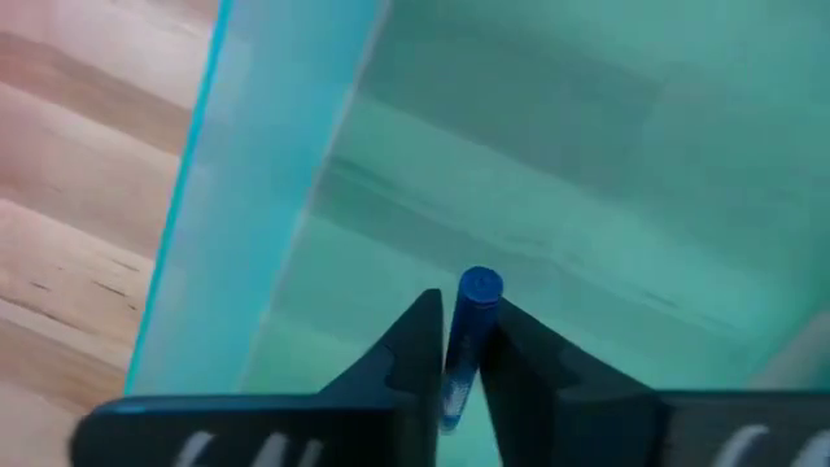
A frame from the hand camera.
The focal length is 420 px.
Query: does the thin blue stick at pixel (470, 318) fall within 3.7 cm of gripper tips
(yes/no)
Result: yes
